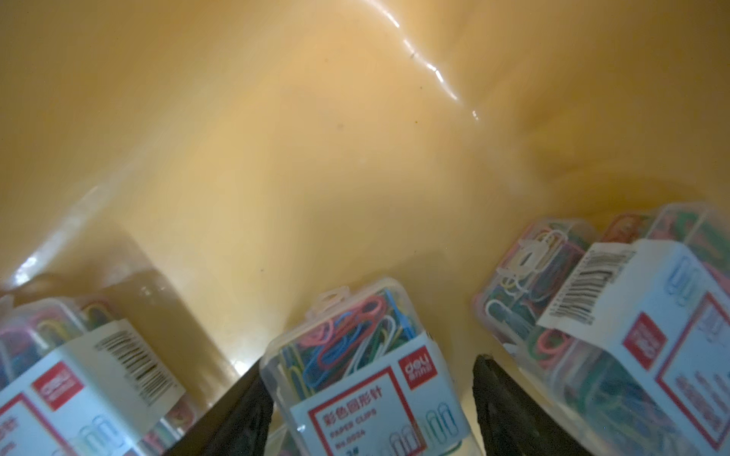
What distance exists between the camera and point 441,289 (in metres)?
0.11

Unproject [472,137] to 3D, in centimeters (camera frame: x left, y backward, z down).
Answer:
(-4.4, -11.1, -3.6)

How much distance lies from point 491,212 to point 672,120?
0.06 meters

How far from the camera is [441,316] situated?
0.11 m

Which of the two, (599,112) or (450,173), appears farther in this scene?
(450,173)

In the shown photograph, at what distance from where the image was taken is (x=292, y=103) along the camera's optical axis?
103 millimetres

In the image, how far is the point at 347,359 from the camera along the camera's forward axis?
77 millimetres

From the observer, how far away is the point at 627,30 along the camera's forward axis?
6.4 cm

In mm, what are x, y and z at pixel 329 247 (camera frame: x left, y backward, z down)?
(17, -106, 8)

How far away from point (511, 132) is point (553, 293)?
0.06 m

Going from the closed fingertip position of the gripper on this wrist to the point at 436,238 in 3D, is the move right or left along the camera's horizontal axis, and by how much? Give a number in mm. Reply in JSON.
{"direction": "right", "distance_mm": 28}

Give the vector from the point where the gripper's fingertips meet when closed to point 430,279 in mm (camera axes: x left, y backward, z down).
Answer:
(-25, -15, -29)

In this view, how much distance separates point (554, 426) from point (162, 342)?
131mm

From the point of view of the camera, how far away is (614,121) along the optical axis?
0.08 m

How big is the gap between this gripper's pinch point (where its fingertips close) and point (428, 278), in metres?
0.04

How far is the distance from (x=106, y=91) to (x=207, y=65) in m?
0.03

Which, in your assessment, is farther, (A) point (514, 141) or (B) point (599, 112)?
(A) point (514, 141)

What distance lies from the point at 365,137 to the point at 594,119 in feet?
0.26

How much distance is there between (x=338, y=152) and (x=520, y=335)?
0.09m

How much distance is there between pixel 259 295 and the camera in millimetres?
103

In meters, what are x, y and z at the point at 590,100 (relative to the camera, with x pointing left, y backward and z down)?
(-0.068, -0.080, -0.036)

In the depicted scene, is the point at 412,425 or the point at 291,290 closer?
the point at 412,425

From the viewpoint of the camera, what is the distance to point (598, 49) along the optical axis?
70 millimetres

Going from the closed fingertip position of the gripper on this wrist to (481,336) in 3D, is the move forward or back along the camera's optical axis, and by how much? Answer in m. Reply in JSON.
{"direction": "forward", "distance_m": 0.018}

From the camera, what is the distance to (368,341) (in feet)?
0.25
